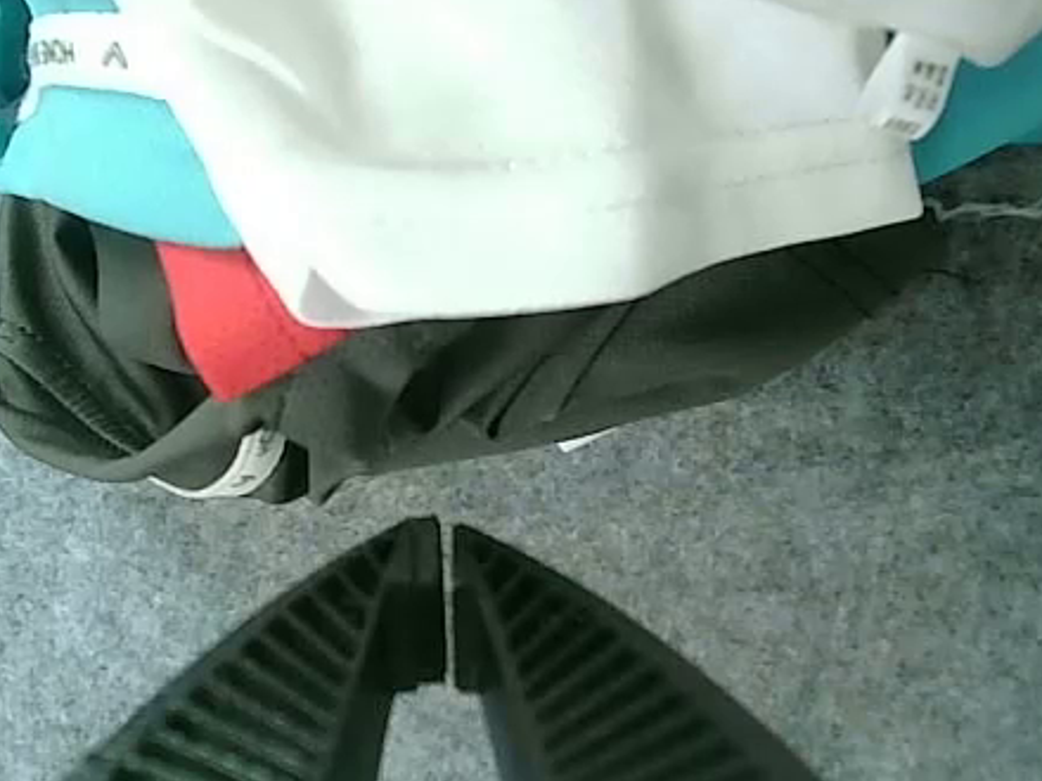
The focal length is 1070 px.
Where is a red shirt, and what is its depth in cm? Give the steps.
Position in the image: (235, 318)
Edge pixels: (210, 252), (285, 375)
Apparent size = sqrt((285 - 210)^2 + (375 - 252)^2) = 144 px
Physical size: about 1.8 cm
Depth = focal length * physical size / apparent size = 1070 * 1.8 / 144 = 13.4 cm
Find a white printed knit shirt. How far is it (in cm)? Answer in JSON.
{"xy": [531, 13], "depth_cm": 11.6}
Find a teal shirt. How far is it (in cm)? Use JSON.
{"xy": [60, 131], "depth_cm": 16.0}
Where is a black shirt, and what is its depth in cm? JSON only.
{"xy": [531, 377], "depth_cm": 20.6}
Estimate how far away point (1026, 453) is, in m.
0.20
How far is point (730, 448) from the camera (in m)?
0.22
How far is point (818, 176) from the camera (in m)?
0.14
